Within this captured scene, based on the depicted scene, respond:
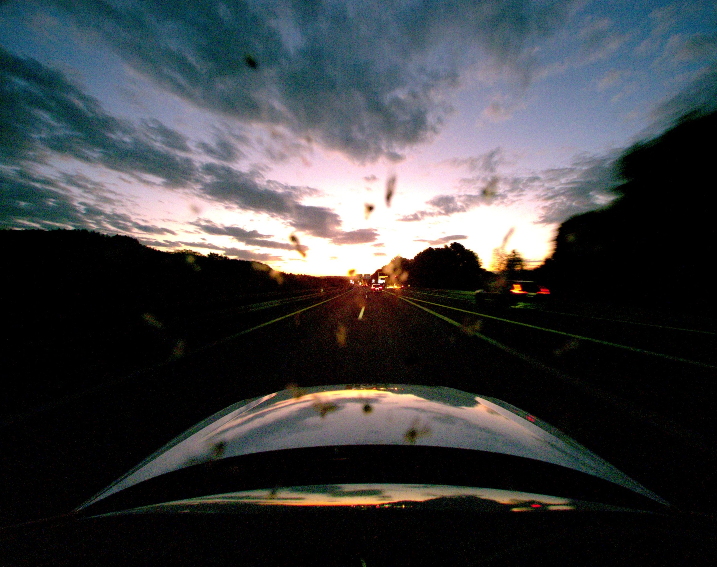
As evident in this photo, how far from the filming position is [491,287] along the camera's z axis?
15597mm

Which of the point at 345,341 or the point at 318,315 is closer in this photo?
the point at 345,341

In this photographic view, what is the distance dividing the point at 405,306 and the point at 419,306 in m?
0.90

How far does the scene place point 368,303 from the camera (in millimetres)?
21274

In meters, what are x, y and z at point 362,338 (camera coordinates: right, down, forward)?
(-0.03, 1.56, 7.50)

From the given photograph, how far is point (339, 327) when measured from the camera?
9.58 m

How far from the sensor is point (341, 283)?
2302 inches

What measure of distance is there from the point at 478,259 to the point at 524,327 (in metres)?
73.6

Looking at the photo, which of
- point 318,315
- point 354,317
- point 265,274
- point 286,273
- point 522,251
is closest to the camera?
point 354,317

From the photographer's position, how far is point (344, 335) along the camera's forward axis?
792 centimetres

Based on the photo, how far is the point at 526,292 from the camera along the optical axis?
42.0 ft

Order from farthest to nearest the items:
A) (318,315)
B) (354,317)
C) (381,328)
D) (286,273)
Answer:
(286,273)
(318,315)
(354,317)
(381,328)

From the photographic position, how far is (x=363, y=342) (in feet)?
23.0

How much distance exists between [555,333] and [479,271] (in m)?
65.0

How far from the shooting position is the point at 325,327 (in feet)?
31.3

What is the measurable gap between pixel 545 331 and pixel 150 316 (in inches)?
426

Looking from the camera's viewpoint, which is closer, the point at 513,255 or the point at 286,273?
the point at 286,273

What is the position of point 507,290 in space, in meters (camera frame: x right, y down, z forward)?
(7.52, 0.43, 13.98)

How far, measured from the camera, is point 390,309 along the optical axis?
50.1 feet

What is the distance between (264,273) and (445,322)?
12.0m

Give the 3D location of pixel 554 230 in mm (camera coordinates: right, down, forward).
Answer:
(16454, -4394, 23125)

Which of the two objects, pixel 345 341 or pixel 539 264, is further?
pixel 539 264

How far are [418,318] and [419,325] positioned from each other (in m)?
1.76
